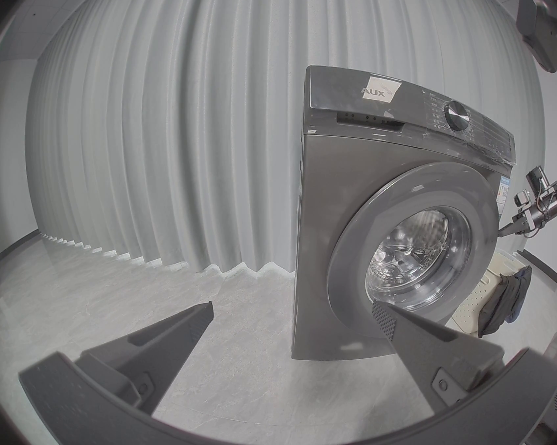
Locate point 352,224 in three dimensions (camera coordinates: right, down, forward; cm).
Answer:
(12.4, 0.5, 27.3)

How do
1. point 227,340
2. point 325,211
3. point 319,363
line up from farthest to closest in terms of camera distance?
point 227,340 > point 319,363 > point 325,211

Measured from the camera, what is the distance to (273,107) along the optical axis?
0.684 meters

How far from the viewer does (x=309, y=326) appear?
427mm

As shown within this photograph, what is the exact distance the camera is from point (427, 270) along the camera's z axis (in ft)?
1.290

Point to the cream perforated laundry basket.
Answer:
(479, 298)

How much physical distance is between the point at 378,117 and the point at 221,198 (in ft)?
2.615

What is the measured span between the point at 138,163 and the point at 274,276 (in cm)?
105.8

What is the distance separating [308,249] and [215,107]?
2.597 feet

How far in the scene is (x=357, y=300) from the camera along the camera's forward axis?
0.347 metres

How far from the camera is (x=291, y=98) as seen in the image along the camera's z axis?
63.5cm

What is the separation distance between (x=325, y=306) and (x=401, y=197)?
0.303 m

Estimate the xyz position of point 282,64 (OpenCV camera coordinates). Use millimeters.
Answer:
(6, -706, 586)

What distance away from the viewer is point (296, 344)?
47.2 cm

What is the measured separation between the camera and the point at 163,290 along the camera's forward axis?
0.833m

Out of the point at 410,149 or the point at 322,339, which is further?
the point at 322,339

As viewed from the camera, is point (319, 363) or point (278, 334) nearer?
point (319, 363)

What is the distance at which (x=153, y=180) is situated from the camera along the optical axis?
835 millimetres
